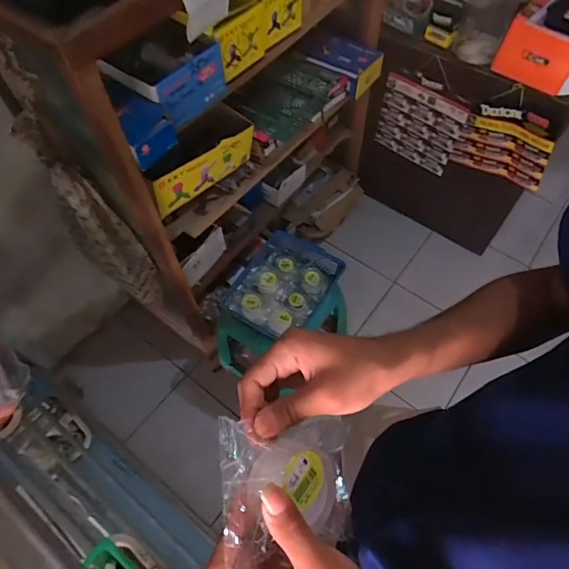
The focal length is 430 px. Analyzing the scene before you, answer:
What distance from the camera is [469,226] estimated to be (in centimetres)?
201.5

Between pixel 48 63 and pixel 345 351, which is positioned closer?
pixel 345 351

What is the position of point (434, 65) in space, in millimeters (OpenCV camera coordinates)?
(487, -711, 1391)

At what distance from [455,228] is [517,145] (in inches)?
23.86

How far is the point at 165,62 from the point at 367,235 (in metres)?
1.280

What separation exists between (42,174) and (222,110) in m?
0.511

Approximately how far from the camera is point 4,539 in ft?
1.344

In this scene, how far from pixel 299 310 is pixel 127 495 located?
653 mm

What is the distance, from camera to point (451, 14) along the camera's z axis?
4.427 feet

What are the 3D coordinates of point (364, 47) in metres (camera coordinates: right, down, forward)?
(0.273, -0.811, 1.464)

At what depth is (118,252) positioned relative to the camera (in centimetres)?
112.6

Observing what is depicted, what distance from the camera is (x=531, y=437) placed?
0.935 feet

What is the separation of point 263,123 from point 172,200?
1.186ft

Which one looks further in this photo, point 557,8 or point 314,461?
point 557,8

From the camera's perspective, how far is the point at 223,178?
1162 millimetres

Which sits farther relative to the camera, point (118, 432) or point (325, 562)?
point (118, 432)

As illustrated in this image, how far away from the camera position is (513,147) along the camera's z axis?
4.878ft

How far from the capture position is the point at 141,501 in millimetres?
1114

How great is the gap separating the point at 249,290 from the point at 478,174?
111.8 cm

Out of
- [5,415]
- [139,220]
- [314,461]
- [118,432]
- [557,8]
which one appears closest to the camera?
[314,461]

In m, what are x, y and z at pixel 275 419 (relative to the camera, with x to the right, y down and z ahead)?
(-0.006, 0.098, 0.311)

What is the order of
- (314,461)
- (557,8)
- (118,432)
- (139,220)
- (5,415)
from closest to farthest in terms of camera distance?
(314,461) < (5,415) < (139,220) < (557,8) < (118,432)

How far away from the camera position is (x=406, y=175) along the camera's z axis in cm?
187.7
